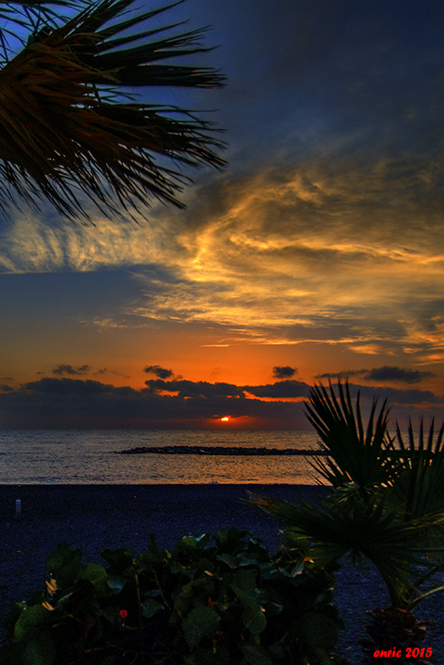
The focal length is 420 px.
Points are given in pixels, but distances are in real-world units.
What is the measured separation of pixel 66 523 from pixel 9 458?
97.2ft

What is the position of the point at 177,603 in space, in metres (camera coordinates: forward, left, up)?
(2.01, 0.22, -1.31)

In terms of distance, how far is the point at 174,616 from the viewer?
199cm

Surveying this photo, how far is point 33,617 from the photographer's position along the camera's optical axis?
194 cm

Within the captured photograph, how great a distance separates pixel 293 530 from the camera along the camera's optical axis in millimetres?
1896

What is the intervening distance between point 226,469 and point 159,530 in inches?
650

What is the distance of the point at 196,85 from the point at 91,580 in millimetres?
2994

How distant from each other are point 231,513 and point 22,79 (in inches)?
341

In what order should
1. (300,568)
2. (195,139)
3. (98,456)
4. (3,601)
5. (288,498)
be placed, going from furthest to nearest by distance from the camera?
(98,456)
(288,498)
(3,601)
(195,139)
(300,568)

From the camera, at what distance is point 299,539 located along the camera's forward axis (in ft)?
8.03

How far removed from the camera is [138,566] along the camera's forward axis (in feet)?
7.81

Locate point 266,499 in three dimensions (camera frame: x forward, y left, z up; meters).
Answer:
(2.37, -0.25, -0.95)

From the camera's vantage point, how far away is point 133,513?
8.89 m

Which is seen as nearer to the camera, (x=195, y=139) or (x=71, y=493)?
(x=195, y=139)

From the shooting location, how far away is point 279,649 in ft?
6.52

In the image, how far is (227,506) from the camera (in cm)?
961

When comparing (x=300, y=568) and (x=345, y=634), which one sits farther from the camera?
(x=345, y=634)

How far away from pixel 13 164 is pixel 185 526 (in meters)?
7.06

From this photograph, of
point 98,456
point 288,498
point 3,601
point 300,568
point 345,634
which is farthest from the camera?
point 98,456

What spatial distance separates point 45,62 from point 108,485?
1231 cm

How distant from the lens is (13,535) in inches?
289

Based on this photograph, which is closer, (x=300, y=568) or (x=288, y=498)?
(x=300, y=568)

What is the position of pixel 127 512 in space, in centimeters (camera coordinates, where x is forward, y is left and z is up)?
(905, 207, -391)
